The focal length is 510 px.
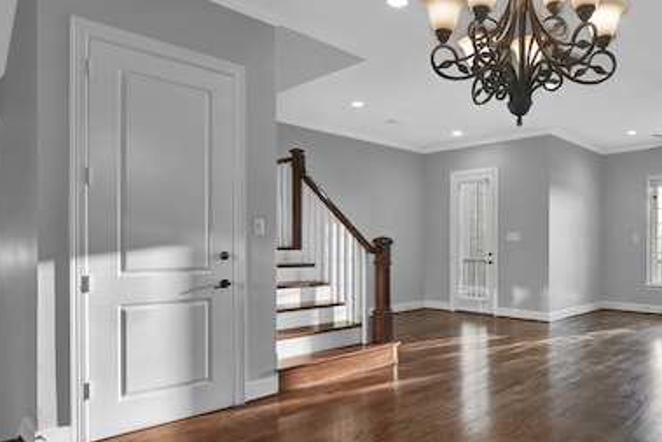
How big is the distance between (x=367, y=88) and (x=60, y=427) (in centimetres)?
424

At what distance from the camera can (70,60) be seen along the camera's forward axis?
3186mm

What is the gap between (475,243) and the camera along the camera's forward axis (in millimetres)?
8163

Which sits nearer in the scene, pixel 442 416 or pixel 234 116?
pixel 442 416

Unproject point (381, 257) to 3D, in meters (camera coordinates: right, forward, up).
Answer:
(0.51, 4.83, -0.36)

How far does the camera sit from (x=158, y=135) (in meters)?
3.44

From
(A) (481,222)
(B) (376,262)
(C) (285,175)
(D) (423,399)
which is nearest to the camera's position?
(D) (423,399)

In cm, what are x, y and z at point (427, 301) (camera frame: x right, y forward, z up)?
(170, 865, -141)

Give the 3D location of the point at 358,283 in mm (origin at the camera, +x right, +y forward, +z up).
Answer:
(294, 4891, -614)

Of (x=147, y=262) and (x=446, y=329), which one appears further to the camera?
(x=446, y=329)

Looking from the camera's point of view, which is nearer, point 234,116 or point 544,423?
point 544,423

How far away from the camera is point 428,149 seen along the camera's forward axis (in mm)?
8742

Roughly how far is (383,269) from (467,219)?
3923mm

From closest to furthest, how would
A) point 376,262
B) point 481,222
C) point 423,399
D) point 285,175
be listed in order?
point 423,399
point 376,262
point 285,175
point 481,222

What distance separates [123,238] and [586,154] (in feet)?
23.8

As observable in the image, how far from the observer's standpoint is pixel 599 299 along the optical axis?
321 inches

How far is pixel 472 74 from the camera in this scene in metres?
2.82

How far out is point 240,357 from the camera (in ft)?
12.1

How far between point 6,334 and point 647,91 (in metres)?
6.49

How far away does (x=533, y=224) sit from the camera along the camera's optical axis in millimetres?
7219

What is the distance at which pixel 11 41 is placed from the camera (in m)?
4.03

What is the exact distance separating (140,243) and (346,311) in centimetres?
223

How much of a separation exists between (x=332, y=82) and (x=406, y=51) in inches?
48.2
